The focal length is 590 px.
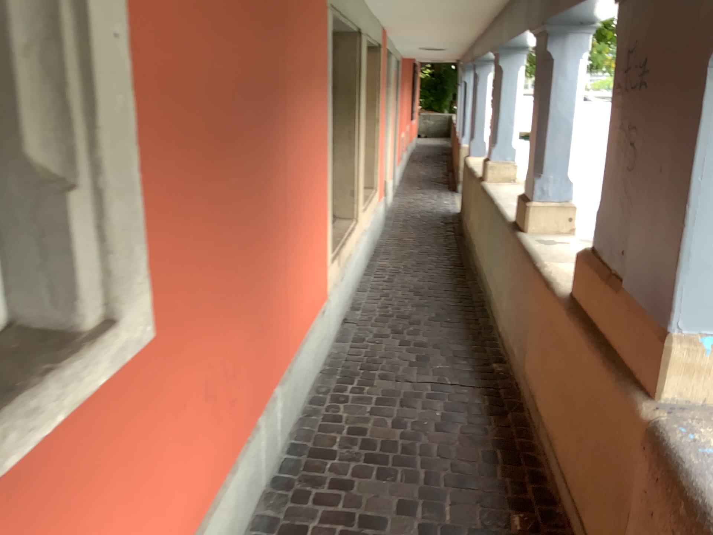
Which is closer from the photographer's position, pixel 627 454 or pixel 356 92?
pixel 627 454

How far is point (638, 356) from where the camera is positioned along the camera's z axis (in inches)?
65.1

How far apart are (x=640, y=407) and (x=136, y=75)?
144 centimetres

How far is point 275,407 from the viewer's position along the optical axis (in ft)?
7.71

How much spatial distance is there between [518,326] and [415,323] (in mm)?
986

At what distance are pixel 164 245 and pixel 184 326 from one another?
229 millimetres

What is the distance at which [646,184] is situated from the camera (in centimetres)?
165

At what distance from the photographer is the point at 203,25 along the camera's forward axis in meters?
1.44

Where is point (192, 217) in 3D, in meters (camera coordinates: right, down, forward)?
(-0.39, -0.13, 1.47)

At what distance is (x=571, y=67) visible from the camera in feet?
10.1

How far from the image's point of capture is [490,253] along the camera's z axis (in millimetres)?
4258

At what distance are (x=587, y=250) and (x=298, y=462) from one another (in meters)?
1.42

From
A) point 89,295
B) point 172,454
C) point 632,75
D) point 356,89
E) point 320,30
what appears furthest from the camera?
point 356,89

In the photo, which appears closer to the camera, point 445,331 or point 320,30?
point 320,30

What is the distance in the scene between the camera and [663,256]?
1518 mm

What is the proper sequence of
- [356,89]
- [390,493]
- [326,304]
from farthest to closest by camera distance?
[356,89] > [326,304] > [390,493]

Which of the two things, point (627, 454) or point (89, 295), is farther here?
point (627, 454)

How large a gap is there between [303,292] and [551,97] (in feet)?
5.55

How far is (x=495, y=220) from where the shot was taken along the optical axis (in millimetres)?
4312

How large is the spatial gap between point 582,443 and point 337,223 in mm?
2641

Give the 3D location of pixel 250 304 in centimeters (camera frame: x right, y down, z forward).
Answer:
(-34, 12, 199)

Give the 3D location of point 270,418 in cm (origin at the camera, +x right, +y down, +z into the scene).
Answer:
(-31, 58, 227)

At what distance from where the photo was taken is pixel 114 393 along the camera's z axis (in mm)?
1150
